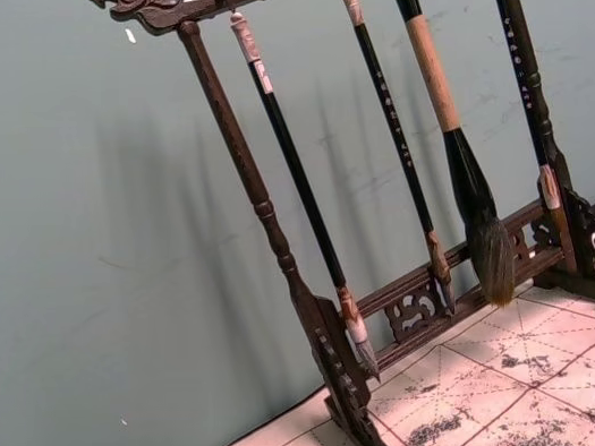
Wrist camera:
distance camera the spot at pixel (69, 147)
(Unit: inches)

Approximately 12.9 inches.

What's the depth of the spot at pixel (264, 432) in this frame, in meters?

I'd say 0.357 meters.

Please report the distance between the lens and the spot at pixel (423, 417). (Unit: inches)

I'd say 12.2 inches.

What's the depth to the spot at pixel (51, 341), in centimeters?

33.8 centimeters.

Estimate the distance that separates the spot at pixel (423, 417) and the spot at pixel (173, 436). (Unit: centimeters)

The distance is about 21.2 centimeters.

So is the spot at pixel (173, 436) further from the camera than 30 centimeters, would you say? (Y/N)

Y

